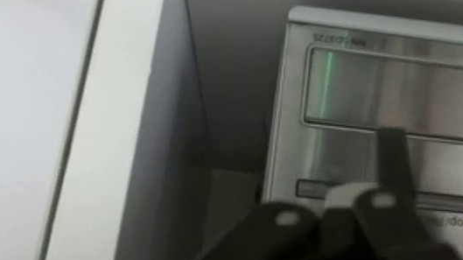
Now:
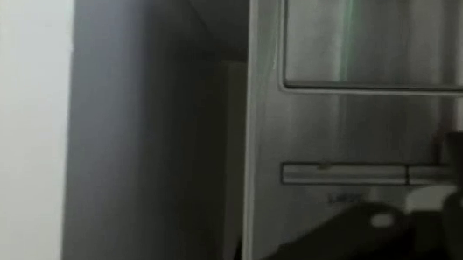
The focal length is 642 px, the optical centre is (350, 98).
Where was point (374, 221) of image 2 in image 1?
on the gripper
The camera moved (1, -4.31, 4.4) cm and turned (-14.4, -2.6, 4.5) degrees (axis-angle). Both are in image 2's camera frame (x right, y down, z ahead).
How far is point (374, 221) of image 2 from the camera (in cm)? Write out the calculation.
Match in image 1: it moves with the camera, so can't triangulate
Depth by eye ≈ 11.7 cm
